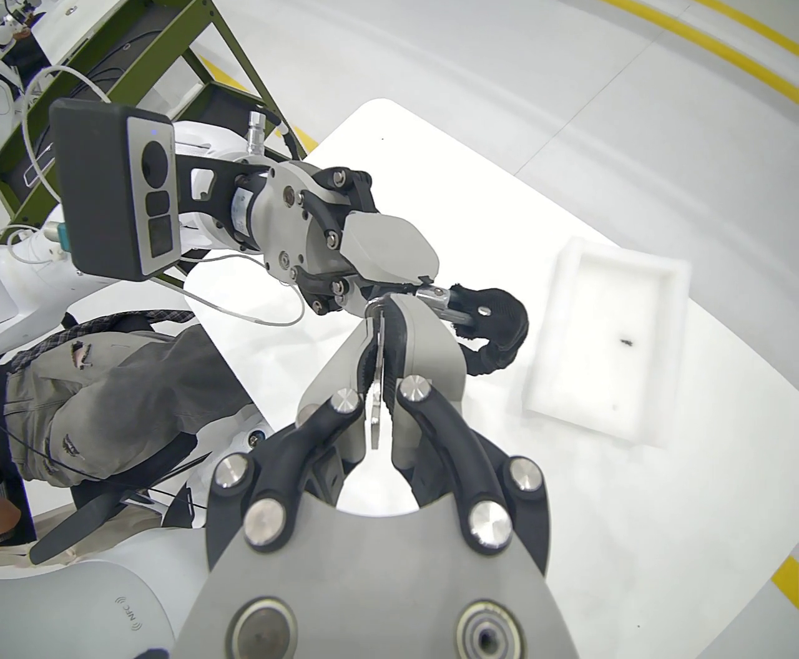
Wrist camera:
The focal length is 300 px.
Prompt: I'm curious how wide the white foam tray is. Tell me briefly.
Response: Something like 0.174m.

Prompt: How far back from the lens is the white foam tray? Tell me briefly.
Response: That's 0.402m.

